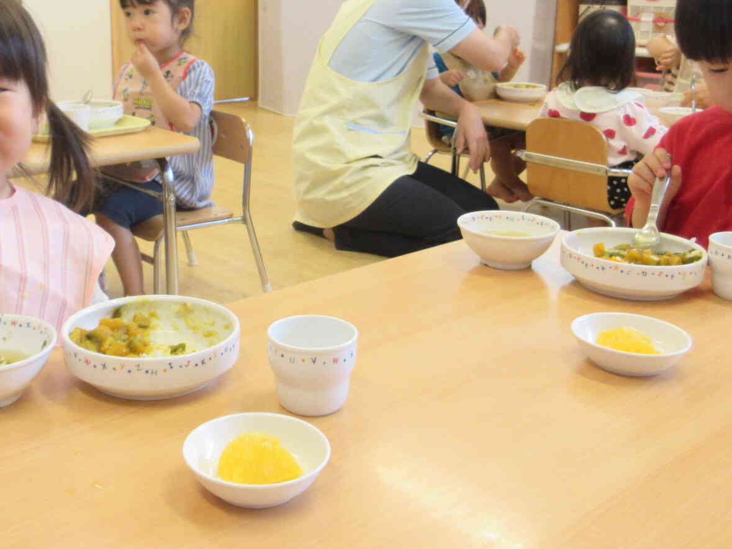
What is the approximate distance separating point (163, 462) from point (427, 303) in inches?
18.4

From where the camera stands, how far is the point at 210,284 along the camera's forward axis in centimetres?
296

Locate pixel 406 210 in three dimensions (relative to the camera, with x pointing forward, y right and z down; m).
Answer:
(2.64, 0.12, -0.20)

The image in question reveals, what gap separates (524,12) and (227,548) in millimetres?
4699

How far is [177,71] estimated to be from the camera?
2594mm

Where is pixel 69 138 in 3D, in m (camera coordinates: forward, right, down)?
(1.34, -0.48, -0.22)

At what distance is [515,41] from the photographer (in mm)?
2933

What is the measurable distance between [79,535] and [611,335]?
1.95 ft

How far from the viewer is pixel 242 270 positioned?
10.2 feet

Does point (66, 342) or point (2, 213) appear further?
point (2, 213)

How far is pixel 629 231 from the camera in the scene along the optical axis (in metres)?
1.29

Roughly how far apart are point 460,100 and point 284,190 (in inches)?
58.9

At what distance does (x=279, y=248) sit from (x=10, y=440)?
2.63 m

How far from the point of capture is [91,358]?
797 millimetres

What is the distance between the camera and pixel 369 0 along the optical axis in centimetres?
256

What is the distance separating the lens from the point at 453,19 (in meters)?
2.55

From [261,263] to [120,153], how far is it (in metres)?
0.83

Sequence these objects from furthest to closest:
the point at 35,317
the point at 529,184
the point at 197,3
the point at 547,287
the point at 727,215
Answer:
the point at 197,3
the point at 529,184
the point at 727,215
the point at 547,287
the point at 35,317

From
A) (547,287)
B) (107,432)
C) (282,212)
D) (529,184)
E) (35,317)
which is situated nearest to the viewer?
(107,432)

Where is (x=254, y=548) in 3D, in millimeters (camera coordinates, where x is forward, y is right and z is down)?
(624, -80, 193)

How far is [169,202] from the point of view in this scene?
2218mm

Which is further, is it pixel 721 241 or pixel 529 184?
pixel 529 184

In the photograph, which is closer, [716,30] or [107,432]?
[107,432]
